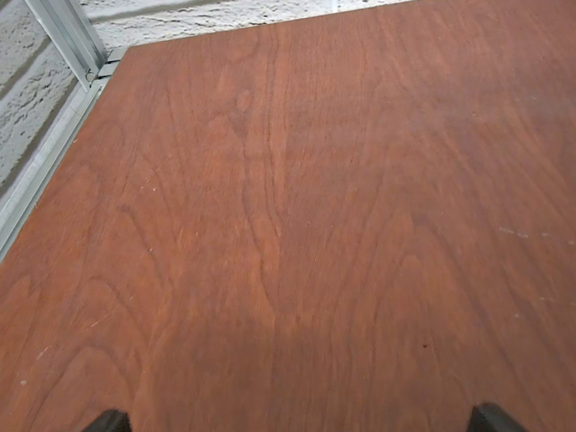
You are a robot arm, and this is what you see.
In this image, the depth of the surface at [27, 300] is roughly 8.9 in.
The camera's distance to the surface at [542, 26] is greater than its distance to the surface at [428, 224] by 3.4 in.
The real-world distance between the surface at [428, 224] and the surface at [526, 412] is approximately 3.6 in.
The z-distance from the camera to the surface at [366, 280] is 7.2 in.
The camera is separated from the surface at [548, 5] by 11.7 in.
